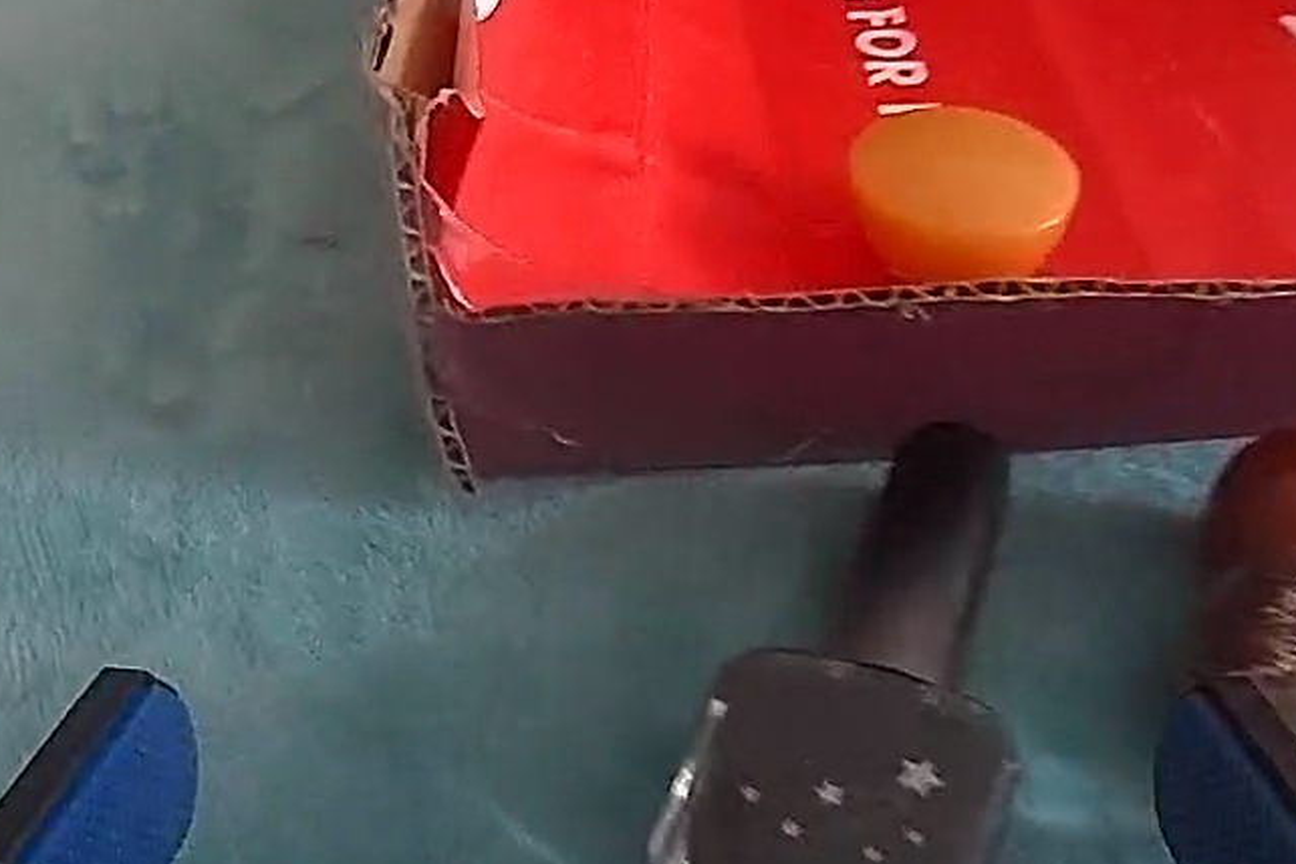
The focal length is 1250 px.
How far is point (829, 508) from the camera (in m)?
0.169
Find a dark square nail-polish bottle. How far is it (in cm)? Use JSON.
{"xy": [843, 830], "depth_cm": 11.5}
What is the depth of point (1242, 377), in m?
0.157
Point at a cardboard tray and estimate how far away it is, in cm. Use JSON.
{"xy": [1246, 367], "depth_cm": 15.4}
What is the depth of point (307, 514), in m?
0.170
